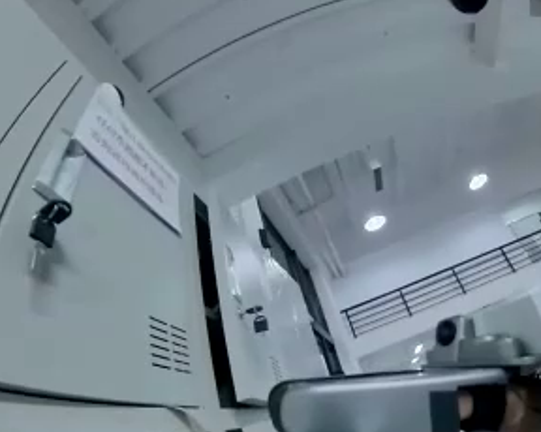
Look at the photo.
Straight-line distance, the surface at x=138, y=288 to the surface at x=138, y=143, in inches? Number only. 10.0
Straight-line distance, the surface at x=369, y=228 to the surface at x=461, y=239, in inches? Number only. 90.8
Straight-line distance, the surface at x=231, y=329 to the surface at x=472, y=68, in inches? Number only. 76.8
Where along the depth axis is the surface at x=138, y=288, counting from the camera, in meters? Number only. 0.310
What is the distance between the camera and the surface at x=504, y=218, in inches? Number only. 215.9
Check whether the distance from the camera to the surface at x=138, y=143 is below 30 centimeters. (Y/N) N.
